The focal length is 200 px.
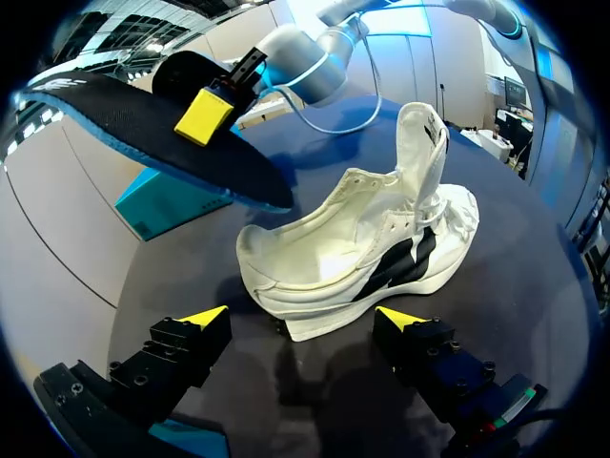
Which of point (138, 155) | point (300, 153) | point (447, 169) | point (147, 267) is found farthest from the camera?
point (300, 153)

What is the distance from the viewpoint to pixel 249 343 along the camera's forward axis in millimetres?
202

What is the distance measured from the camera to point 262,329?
211 mm

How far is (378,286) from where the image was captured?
6.20 inches

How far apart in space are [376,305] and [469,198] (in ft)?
0.561

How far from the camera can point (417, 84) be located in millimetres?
1478

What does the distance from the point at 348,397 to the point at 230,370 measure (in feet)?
0.436

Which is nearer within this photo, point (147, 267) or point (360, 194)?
point (360, 194)

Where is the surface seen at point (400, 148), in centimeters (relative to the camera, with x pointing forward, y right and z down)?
(15.0, 8.6, -7.5)

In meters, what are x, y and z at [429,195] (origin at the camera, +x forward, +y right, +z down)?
(0.127, 0.094, -0.029)

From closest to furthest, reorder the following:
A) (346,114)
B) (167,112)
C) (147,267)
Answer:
(167,112) < (147,267) < (346,114)

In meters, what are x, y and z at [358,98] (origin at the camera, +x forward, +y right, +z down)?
(0.795, 0.273, -0.659)

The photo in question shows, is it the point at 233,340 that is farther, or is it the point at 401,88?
the point at 401,88

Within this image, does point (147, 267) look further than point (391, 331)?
Yes

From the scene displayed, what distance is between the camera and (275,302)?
0.489 ft

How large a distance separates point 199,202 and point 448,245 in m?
0.440

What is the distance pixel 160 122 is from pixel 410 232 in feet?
0.585

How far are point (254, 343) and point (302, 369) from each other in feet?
0.207

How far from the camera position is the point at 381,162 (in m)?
0.369

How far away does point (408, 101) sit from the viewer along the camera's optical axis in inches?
65.36

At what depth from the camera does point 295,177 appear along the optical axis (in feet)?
1.331

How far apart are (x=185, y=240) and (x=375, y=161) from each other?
424 millimetres

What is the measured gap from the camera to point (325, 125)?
0.592 metres
